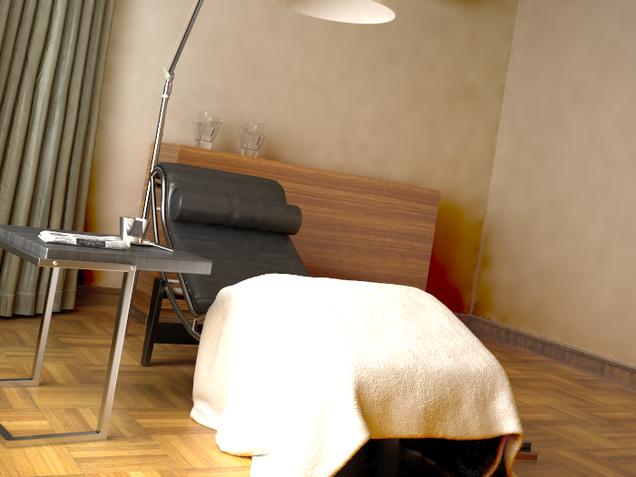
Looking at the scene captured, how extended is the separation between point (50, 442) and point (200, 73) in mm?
2614

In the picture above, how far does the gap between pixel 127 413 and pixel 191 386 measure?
45 centimetres

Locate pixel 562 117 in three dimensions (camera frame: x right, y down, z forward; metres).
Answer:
(1.58, -0.78, 5.06)

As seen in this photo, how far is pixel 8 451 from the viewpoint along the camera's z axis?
7.02 feet

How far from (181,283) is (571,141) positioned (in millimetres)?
2972

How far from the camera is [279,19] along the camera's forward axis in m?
4.59

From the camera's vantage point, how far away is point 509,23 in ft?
18.0

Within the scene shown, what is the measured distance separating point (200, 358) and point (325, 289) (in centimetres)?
54

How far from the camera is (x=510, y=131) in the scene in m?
5.46

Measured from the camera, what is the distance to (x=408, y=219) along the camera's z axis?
185 inches

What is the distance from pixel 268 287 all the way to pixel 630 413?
2.17 meters

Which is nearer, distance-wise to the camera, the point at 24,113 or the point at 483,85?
the point at 24,113

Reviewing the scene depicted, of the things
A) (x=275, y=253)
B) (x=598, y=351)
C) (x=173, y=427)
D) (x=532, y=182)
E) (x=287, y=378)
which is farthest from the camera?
(x=532, y=182)

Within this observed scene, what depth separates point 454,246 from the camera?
5479 mm

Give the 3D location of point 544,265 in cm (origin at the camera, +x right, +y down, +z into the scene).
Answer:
(144, 17, 509)

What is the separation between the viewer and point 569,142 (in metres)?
4.99

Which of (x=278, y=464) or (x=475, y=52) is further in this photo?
(x=475, y=52)

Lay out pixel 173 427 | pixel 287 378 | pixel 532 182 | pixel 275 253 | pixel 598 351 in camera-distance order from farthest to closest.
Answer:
pixel 532 182
pixel 598 351
pixel 275 253
pixel 173 427
pixel 287 378

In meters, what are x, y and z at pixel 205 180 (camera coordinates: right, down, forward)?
(-0.48, -0.25, 3.41)

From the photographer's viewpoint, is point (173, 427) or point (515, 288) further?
point (515, 288)

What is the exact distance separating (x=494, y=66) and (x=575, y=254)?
57.2 inches

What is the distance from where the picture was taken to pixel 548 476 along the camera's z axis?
2626mm

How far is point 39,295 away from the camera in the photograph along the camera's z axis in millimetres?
3755
